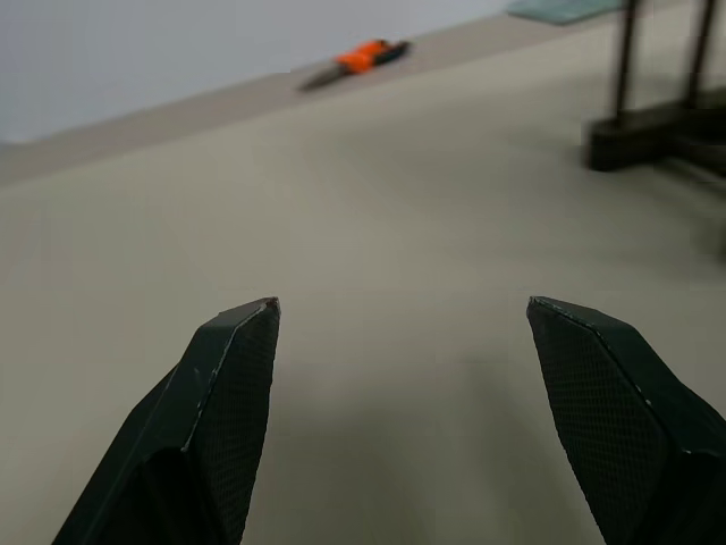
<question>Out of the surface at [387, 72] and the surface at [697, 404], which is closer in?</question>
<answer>The surface at [697, 404].</answer>
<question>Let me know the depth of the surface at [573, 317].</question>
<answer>Approximately 3.3 inches.</answer>
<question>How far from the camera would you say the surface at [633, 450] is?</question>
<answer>Approximately 2.5 inches.</answer>
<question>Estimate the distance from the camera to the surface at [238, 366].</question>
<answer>Approximately 3.0 inches.</answer>
